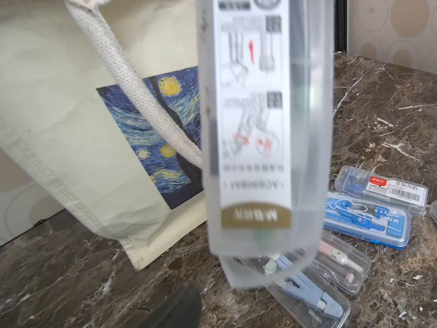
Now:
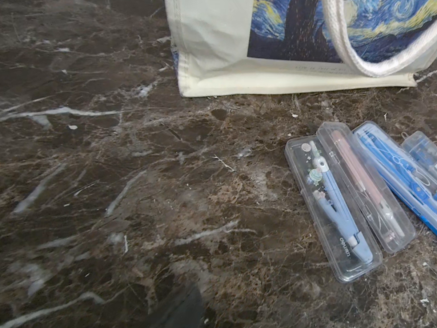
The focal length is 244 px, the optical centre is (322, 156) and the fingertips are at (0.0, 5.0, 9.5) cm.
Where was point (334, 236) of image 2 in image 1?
[306, 311]
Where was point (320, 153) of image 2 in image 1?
[268, 244]
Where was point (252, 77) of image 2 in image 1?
[188, 214]
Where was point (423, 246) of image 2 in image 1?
[385, 265]
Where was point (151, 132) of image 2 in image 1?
[124, 322]
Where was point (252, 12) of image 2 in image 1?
[154, 183]
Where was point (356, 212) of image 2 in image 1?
[316, 276]
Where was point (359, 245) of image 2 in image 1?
[327, 305]
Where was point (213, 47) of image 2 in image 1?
[141, 222]
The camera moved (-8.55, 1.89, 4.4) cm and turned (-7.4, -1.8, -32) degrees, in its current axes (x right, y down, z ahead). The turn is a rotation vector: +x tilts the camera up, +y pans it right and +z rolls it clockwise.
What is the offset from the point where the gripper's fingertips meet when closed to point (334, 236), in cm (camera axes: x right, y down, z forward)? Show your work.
Match in image 1: (306, 311)
Lens distortion: small
Without the rotation = (306, 311) rotated by (7.4, 1.8, 32) degrees = (248, 244)
Shift in x = 248 - 334 = -86 px
Pixels from centre = 248 - 322 = -74 px
Depth = (focal length × move right - pixels from centre × move ahead) / shift = (244 × (-8.55) - (-74) × 4.4) / (-86) = (-2086.2 - (-325.6)) / (-86) = -1760.6 / (-86) = 20.5 cm
Right of the camera ≈ 1.1 cm
Down from the camera ≈ 6.3 cm
From the fingertips = (right, down, depth) - fingertips = (1.1, 6.3, 20.5) - (0.0, 5.0, 9.5) = (1.1, 1.3, 11.0) cm
Is that point where the fingertips would close? no
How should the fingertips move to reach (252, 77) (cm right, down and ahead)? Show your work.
Match in image 1: (188, 214)
Lens distortion: small
Without the rotation = (188, 214) rotated by (7.4, 1.8, 32) degrees = (196, 107)
Shift in x = 196 - 252 = -56 px
Pixels from centre = 196 - 322 = -126 px
Depth = (focal length × move right - pixels from centre × move ahead) / shift = (244 × (-8.55) - (-126) × 4.4) / (-56) = (-2086.2 - (-554.4)) / (-56) = -1531.8 / (-56) = 27.4 cm
Right of the camera ≈ -7.8 cm
Down from the camera ≈ -8.4 cm
From the fingertips = (right, down, depth) - fingertips = (-7.8, -8.4, 27.4) - (0.0, 5.0, 9.5) = (-7.8, -13.4, 17.9) cm
Is that point where the fingertips would close? no
